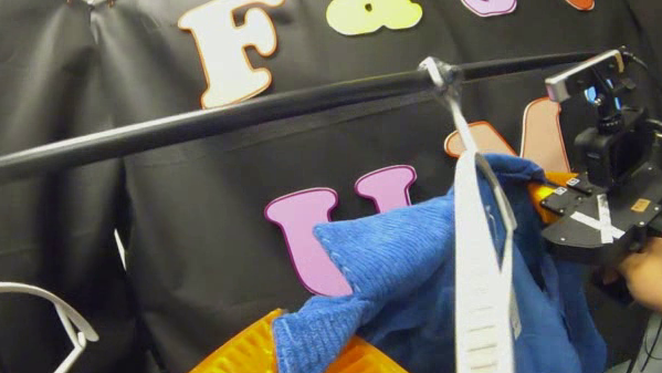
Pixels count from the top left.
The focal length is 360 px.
Less than 16 inches from the camera: is that where the black rail at (206, 125) is?
=> Yes.
What's the distance to the spot at pixel (19, 251) from the camera position, in inches? Reply in plain English.
=> 13.8 inches, roughly.
Can you tell how far the spot at pixel (132, 275) is from the camera, in inches? Reply in plain English.
=> It's 24.7 inches away.
Is the spot at pixel (209, 208) in excess of 20 inches from the lens?
=> Yes.
What distance separates the black rail at (206, 125) from the spot at pixel (132, 275), in inches? Reply in plain English.
=> I get 24.2 inches.
43 inches: is the spot at pixel (463, 42) farther than that from the camera?
=> No.
